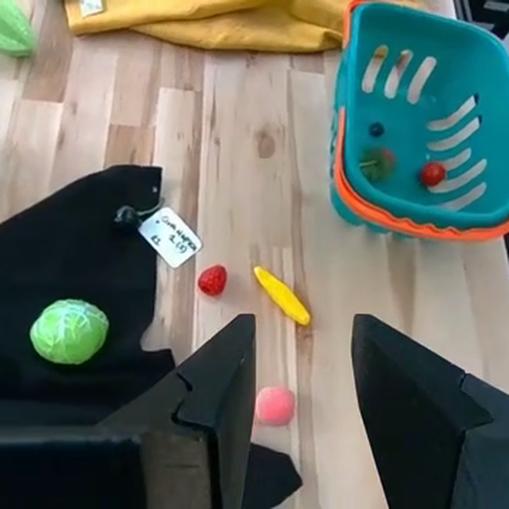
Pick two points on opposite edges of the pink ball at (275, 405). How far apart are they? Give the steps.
Actual span ≈ 2.9 cm
Endpoints: (273, 426), (277, 388)
Span in pixels = √((277 - 273)² + (426 - 388)²) = 38 px
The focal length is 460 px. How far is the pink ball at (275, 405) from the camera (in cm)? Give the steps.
Depth = focal length × actual span / span in pixels = 460 × 2.9 / 38 = 35.1 cm
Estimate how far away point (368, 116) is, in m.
0.499
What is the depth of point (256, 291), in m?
0.409
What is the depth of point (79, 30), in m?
0.462
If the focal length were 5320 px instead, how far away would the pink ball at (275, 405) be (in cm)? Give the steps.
Depth = focal length × actual span / span in pixels = 5320 × 2.9 / 38 = 406.0 cm
